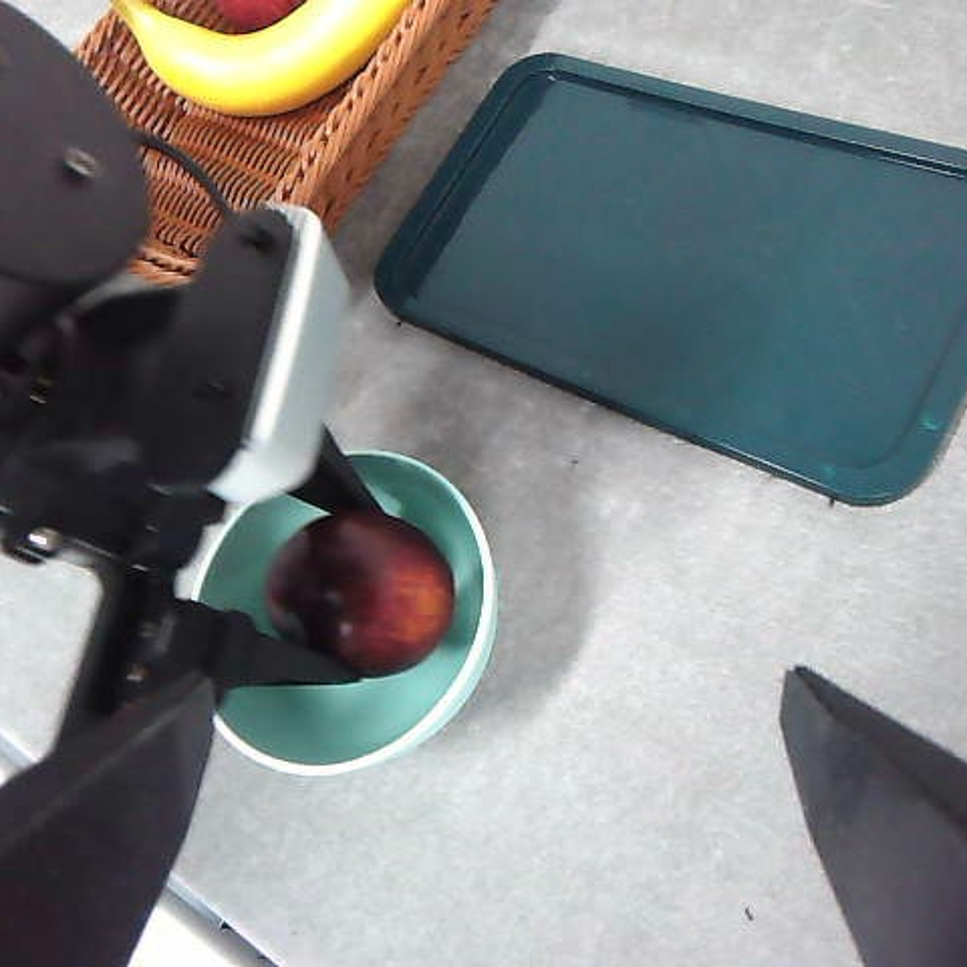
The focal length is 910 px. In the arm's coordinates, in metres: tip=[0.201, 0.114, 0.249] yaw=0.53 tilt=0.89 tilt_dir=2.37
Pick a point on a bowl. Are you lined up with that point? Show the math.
Bowl: at (458, 653)
Where the gripper would land if lowered straight down: (700, 853)
Gap right in the picture ≈ -0.082 m
Gap up in the picture ≈ 0.070 m
Picture right, in the arm's axes = (cos(yaw), sin(yaw)) = (cos(0.53), sin(0.53)) = (0.863, 0.506)
Picture up, in the arm's axes = (-sin(yaw), cos(yaw)) = (-0.506, 0.863)
Move = gap right · picture right + gap up · picture up = -0.082 · (0.863, 0.506) + 0.070 · (-0.506, 0.863) = (-0.106, 0.019) m
Target = tip + move = (0.201, 0.114) + (-0.106, 0.019) = (0.095, 0.133) m
Distance to move = √((-0.106)² + 0.019²) = 0.108 m
Lined up (within 0.02 m)? 0.108 ≥ 0.02, so no
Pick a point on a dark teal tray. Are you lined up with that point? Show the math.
Dark teal tray: at (724, 264)
Where the gripper would land if lowered straight down: (700, 853)
Gap right in the picture ≈ 0.035 m
Gap up in the picture ≈ 0.237 m
Picture right, in the arm's axes = (cos(yaw), sin(yaw)) = (cos(0.53), sin(0.53)) = (0.863, 0.506)
Picture up, in the arm's axes = (-sin(yaw), cos(yaw)) = (-0.506, 0.863)
Move = gap right · picture right + gap up · picture up = 0.035 · (0.863, 0.506) + 0.237 · (-0.506, 0.863) = (-0.090, 0.222) m
Target = tip + move = (0.201, 0.114) + (-0.090, 0.222) = (0.111, 0.336) m
Distance to move = √((-0.090)² + 0.222²) = 0.240 m
Lined up (within 0.02 m)? 0.240 ≥ 0.02, so no
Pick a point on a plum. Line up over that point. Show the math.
Plum: at (365, 589)
Where the gripper would land if lowered straight down: (700, 853)
Gap right in the picture ≈ -0.092 m
Gap up in the picture ≈ 0.076 m
Picture right, in the arm's axes = (cos(yaw), sin(yaw)) = (cos(0.53), sin(0.53)) = (0.863, 0.506)
Picture up, in the arm's axes = (-sin(yaw), cos(yaw)) = (-0.506, 0.863)
Move = gap right · picture right + gap up · picture up = -0.092 · (0.863, 0.506) + 0.076 · (-0.506, 0.863) = (-0.118, 0.019) m
Target = tip + move = (0.201, 0.114) + (-0.118, 0.019) = (0.083, 0.133) m
Distance to move = √((-0.118)² + 0.019²) = 0.120 m
Lined up before the move (within 0.02 m)? 0.120 ≥ 0.02, so no
